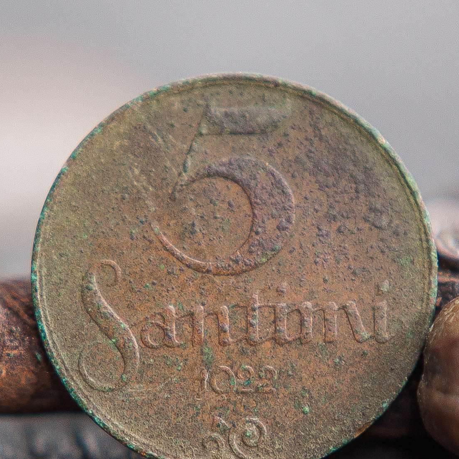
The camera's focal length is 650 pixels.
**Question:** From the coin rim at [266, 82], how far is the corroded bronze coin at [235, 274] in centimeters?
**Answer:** 1.1 cm.

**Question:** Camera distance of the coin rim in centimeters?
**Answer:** 3.5 cm.

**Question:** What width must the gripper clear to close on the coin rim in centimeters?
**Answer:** 2.2 cm.

